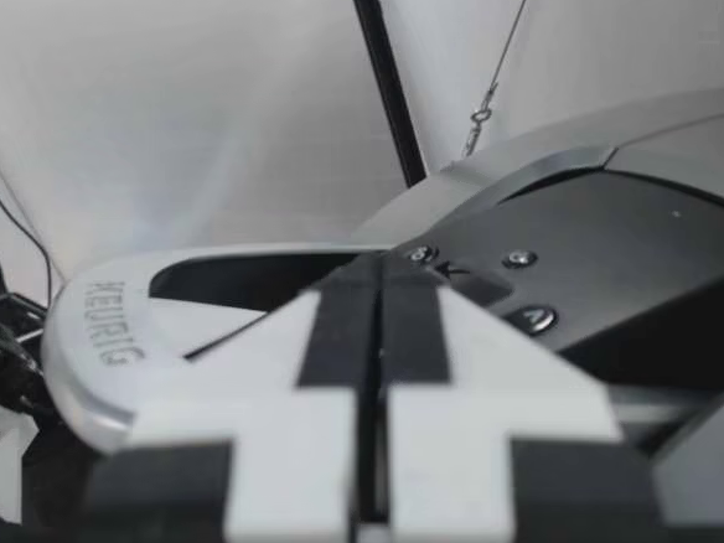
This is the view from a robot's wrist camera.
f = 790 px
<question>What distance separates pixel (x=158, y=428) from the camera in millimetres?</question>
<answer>68 millimeters</answer>
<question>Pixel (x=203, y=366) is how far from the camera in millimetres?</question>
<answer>78 millimeters</answer>
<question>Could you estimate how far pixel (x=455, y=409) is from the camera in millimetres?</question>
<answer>70 millimeters</answer>
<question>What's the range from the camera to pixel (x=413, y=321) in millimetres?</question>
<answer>88 millimeters</answer>
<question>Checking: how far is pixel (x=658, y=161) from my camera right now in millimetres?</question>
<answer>243 millimeters</answer>
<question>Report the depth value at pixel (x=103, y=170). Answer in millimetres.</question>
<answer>889 millimeters</answer>
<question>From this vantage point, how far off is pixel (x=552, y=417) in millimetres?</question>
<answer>68 millimeters</answer>
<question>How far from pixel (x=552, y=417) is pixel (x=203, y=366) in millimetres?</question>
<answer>34 millimeters</answer>
